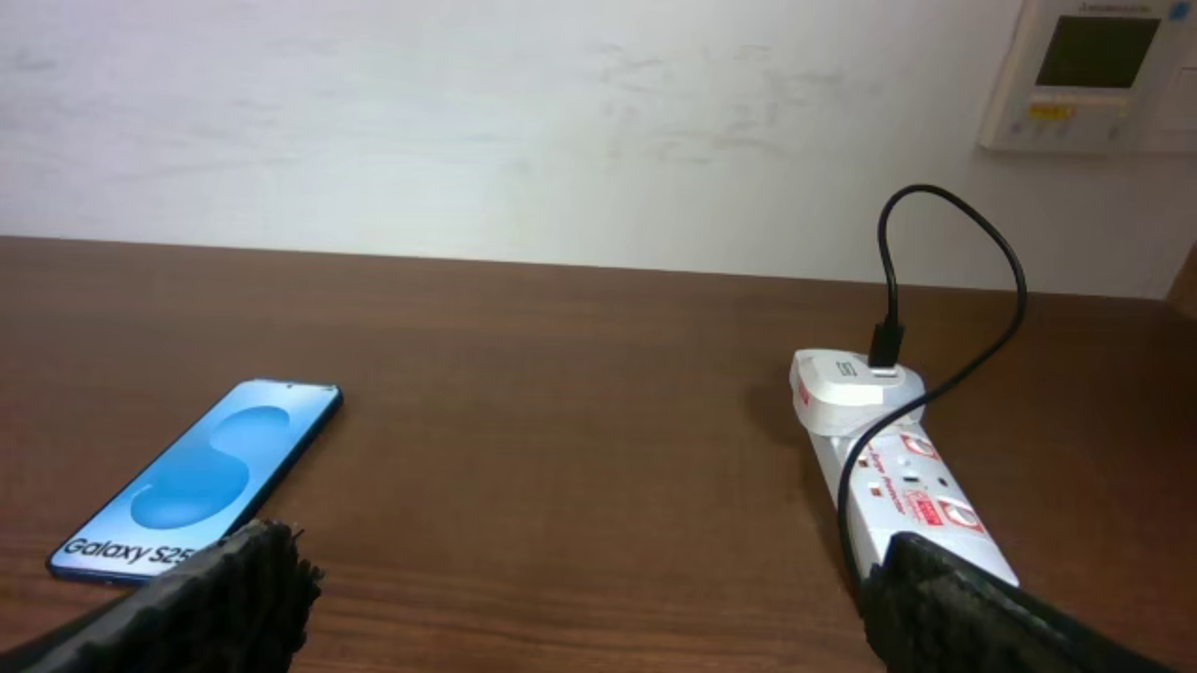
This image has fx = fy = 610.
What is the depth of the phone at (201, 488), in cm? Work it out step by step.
True size ≈ 15.6 cm
Endpoints: (101, 580), (315, 385)
Size in pixels = √((315 - 101)² + (580 - 385)²) = 290 px
Depth = focal length × true size / size in pixels = 610 × 15.6 / 290 = 32.8 cm
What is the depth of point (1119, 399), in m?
0.45
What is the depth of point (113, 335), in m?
0.47
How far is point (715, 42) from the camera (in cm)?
52.3
